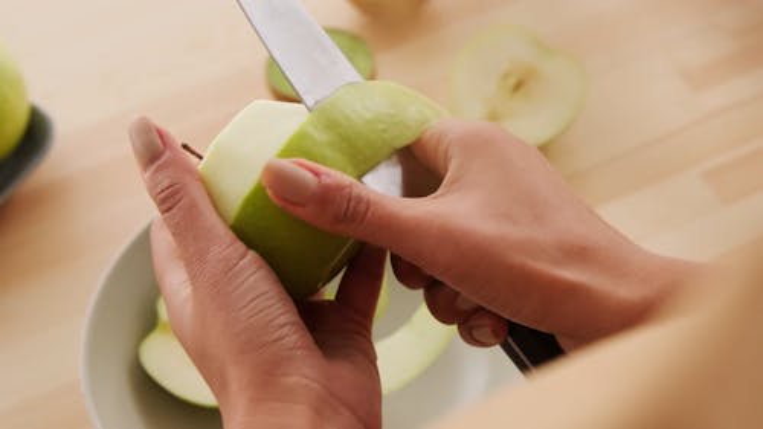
Prompt: From end to end, how long is the white ceramic bowl?
Response: Roughly 0.166 metres

Prompt: how wide would u say the knife handle is
Response: Roughly 0.020 metres

